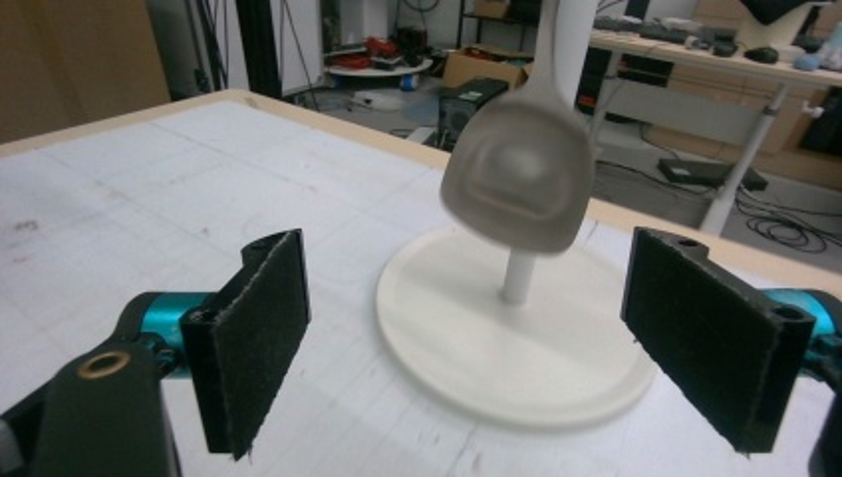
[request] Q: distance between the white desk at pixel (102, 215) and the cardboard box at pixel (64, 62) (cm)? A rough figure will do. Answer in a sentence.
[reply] The distance is about 164 centimetres.
